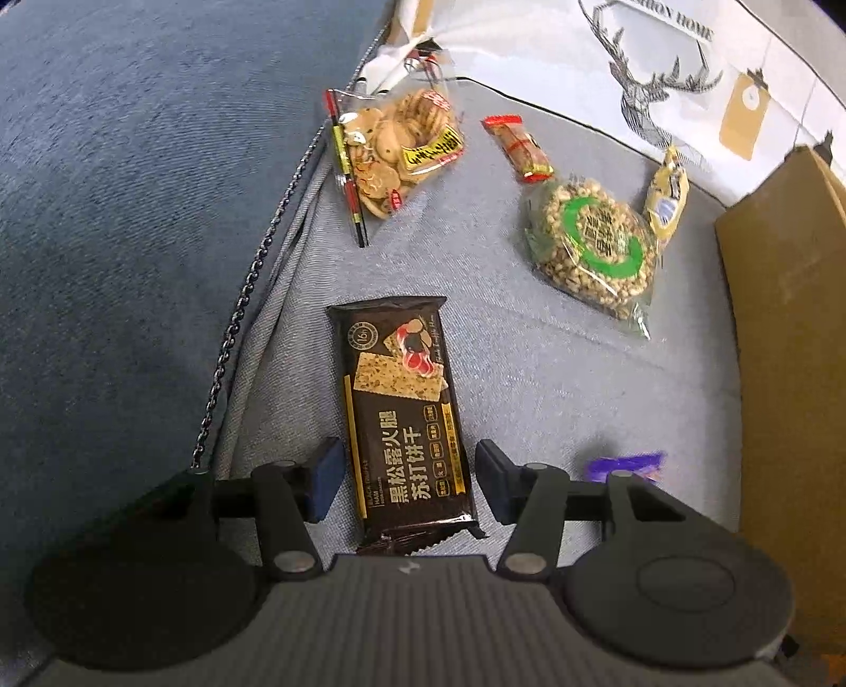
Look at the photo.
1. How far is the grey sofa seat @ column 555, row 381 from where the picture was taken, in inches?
It's about 7.6 in away.
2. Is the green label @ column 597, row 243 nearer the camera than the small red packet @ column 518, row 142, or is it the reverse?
The green label is closest.
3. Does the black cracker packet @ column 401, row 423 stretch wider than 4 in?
Nope
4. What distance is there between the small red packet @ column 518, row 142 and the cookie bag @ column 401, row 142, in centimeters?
Roughly 10.2 cm in a straight line.
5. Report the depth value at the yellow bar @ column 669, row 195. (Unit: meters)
0.231 m or so.
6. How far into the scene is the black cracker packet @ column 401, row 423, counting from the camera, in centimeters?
Approximately 15.8 cm.
